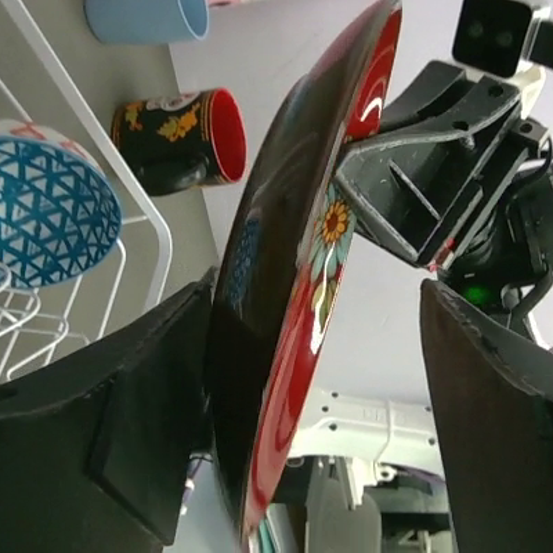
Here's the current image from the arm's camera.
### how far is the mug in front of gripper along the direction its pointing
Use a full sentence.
The forward offset of the mug from the gripper's fingertips along the gripper's pointing direction is 32.6 cm.

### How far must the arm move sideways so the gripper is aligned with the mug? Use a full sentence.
The left/right gap between the gripper fingers and the mug measures 13.2 cm to the left.

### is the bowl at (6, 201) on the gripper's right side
No.

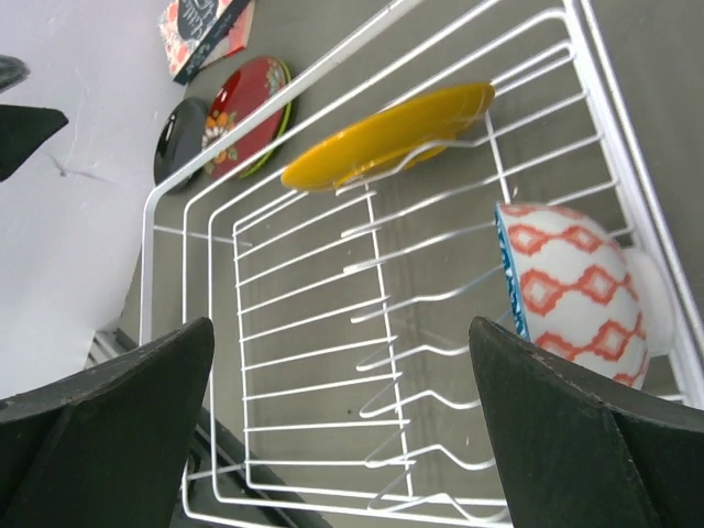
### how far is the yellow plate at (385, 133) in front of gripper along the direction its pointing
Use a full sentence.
The forward offset of the yellow plate from the gripper's fingertips along the gripper's pointing direction is 12.6 cm.

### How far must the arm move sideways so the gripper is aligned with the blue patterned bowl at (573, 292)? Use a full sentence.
The left/right gap between the gripper fingers and the blue patterned bowl measures 8.6 cm to the right.

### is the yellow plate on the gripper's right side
Yes.

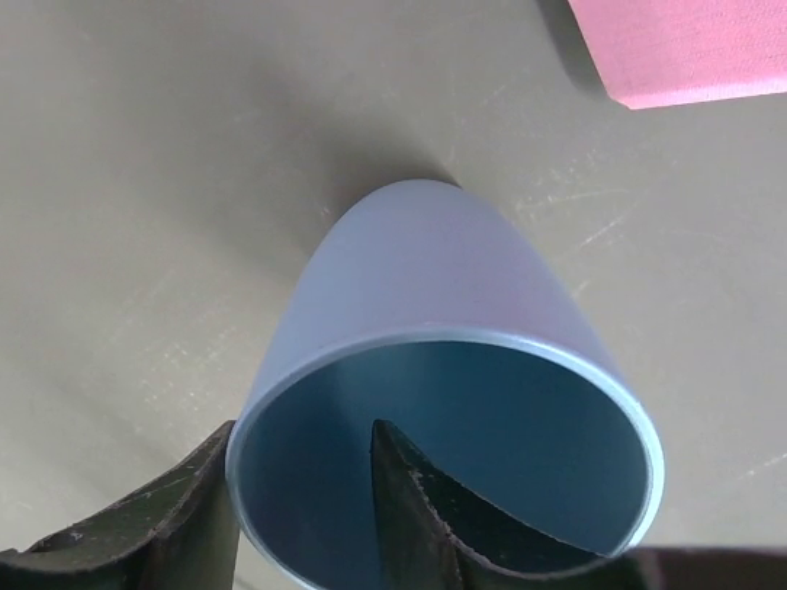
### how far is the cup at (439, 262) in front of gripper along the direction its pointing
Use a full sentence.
The forward offset of the cup at (439, 262) from the gripper's fingertips along the gripper's pointing direction is 0.8 cm.

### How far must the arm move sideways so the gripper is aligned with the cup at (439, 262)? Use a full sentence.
The left/right gap between the gripper fingers and the cup at (439, 262) measures 2.8 cm to the right.

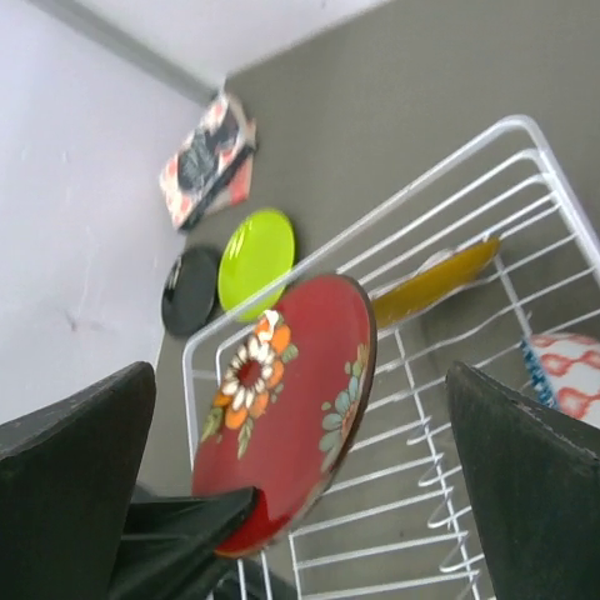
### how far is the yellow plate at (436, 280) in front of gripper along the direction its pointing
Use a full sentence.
The forward offset of the yellow plate at (436, 280) from the gripper's fingertips along the gripper's pointing direction is 14.9 cm.

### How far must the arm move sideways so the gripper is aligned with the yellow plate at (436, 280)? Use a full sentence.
The left/right gap between the gripper fingers and the yellow plate at (436, 280) measures 9.0 cm to the right.

